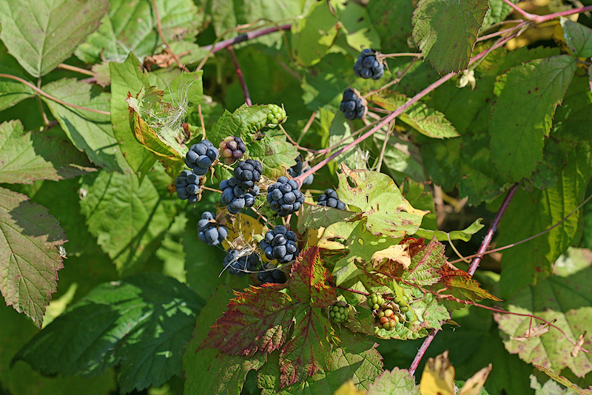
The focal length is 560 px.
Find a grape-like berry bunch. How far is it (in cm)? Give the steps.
Location: (285, 197)
Edges: (281, 177), (288, 214)
Size in pixels = sqrt((288 - 281)**2 + (214 - 177)**2) = 38 px
Physical size ~ 1.5 cm
Distance = focal length * physical size / size in pixels = 560 * 1.5 / 38 = 22.1 cm
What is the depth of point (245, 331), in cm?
23.4
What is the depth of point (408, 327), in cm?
22.7
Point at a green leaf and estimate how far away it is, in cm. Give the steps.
Location: (526, 112)
Edges: (502, 173), (550, 58)
Size in pixels = sqrt((550 - 502)**2 + (173 - 58)**2) = 125 px
Physical size ~ 6.0 cm
Distance = focal length * physical size / size in pixels = 560 * 6.0 / 125 = 26.9 cm
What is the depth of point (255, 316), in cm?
23.4
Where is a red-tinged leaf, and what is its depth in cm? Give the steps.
Location: (464, 284)
Edges: (441, 271), (499, 301)
Size in pixels = sqrt((499 - 441)**2 + (301 - 271)**2) = 65 px
Physical size ~ 2.7 cm
Distance = focal length * physical size / size in pixels = 560 * 2.7 / 65 = 23.3 cm
